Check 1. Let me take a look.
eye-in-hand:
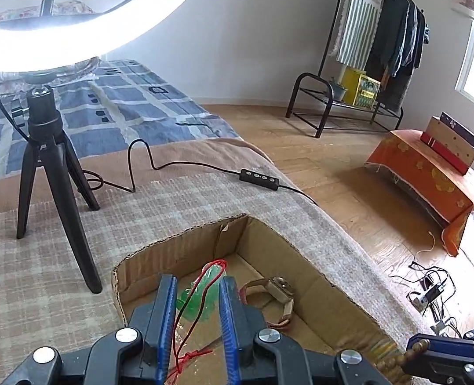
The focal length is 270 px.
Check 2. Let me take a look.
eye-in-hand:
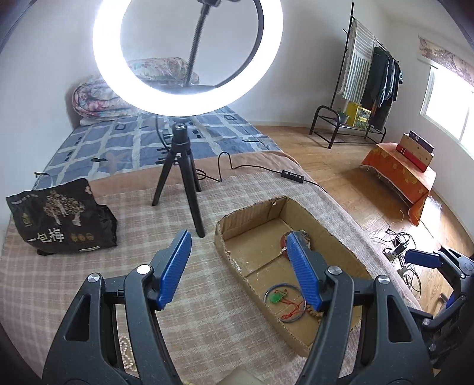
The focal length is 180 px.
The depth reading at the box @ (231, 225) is 31.6 centimetres.
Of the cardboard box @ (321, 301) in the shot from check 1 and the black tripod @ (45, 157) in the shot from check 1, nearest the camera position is the black tripod.
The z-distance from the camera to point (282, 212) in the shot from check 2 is 37.7 centimetres.
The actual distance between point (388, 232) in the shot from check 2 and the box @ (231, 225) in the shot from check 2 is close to 112.9 centimetres.
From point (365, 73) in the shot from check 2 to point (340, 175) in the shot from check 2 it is 134.7 centimetres.
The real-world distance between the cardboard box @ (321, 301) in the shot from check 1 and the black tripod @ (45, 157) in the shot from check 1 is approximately 29.5 centimetres.
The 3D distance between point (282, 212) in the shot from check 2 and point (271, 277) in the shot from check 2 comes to 14.5 centimetres.
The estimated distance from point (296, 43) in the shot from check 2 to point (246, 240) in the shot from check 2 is 191.5 centimetres.
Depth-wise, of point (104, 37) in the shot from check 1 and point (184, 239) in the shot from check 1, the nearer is point (104, 37) in the shot from check 1.
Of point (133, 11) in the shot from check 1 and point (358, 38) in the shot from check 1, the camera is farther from point (358, 38) in the shot from check 1.
